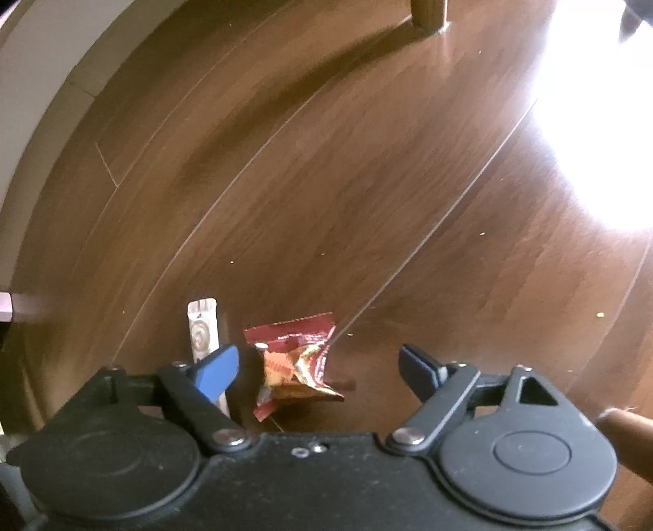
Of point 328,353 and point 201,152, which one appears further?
point 201,152

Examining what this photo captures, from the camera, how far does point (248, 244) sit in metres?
0.24

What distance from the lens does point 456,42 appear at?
206mm

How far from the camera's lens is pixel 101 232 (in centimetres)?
31.4

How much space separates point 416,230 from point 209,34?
40.9 centimetres

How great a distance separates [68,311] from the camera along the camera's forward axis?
1.081 feet

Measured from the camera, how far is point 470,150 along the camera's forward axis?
0.20 metres

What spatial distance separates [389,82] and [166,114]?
0.27 metres

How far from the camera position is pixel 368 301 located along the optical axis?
0.21m

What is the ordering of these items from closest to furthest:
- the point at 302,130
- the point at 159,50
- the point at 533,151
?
the point at 533,151
the point at 302,130
the point at 159,50

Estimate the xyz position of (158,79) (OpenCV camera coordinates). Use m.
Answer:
(-0.240, -0.294, 0.323)

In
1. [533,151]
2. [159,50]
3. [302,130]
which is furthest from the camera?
[159,50]

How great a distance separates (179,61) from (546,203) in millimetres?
474

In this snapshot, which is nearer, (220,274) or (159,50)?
(220,274)

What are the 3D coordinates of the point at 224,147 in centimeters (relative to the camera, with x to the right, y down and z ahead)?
(-9.6, -13.0, 26.4)

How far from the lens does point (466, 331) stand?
18.7 cm

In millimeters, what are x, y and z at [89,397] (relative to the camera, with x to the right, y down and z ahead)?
(-69, 34, 65)

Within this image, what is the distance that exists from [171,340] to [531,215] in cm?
32.4

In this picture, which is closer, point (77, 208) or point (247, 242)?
point (247, 242)

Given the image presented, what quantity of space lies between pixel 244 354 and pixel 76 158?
1.620 ft

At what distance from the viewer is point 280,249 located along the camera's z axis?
0.23 m

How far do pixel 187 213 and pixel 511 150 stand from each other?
0.953ft

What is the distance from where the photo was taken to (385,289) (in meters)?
0.21
